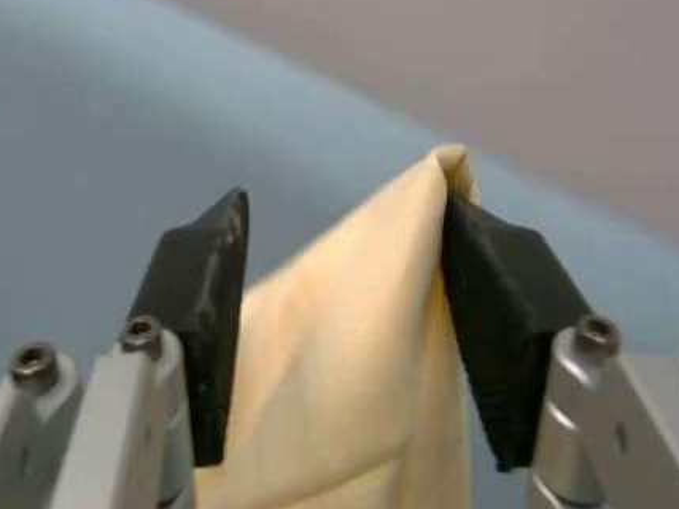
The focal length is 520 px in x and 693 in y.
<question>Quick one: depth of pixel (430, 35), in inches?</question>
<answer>16.4in</answer>
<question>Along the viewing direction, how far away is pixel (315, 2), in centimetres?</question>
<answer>43.5cm</answer>
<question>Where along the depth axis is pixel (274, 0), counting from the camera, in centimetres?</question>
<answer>44.3cm</answer>
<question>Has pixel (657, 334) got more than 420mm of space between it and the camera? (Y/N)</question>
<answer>N</answer>
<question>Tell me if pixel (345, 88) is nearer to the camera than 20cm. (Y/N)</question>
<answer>N</answer>
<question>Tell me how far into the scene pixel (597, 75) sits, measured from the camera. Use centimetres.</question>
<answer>39.4cm</answer>
